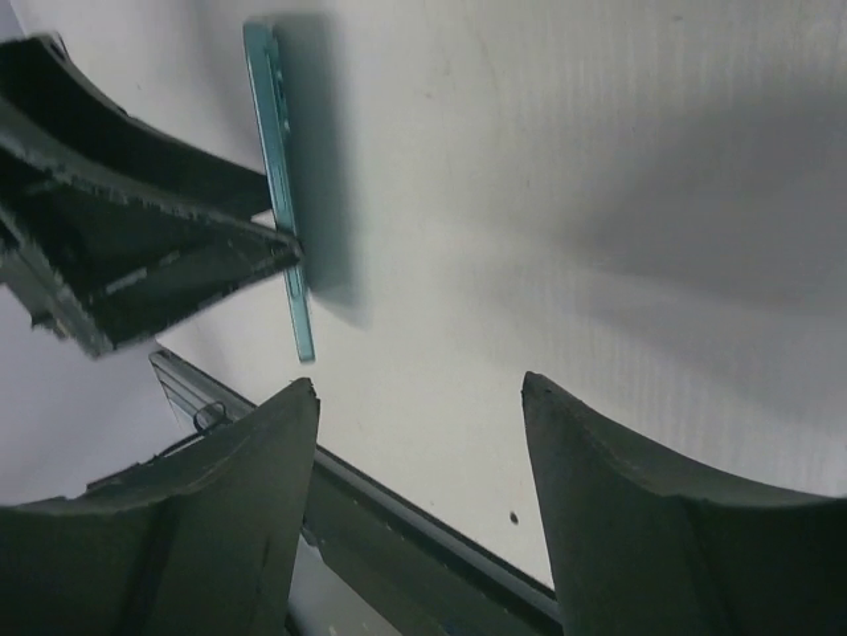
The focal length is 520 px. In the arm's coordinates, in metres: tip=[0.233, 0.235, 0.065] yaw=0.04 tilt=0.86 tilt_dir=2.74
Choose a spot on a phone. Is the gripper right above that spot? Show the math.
Phone: pixel (281, 199)
Going straight down, the gripper lands at: (538, 314)
Error right in the image ≈ -0.106 m
Error up in the image ≈ 0.026 m
Image right, in the arm's axes = (cos(yaw), sin(yaw)) = (cos(0.04), sin(0.04)) = (0.999, 0.040)
Image up, in the arm's axes = (-sin(yaw), cos(yaw)) = (-0.040, 0.999)
Move = error right × image right + error up × image up = -0.106 × (0.999, 0.040) + 0.026 × (-0.040, 0.999) = (-0.107, 0.022) m
Goal = tip + move = (0.233, 0.235) + (-0.107, 0.022) = (0.126, 0.257) m
Distance to move = √((-0.107)² + 0.022²) = 0.109 m
Lined up (within 0.02 m)? 0.109 ≥ 0.02, so no
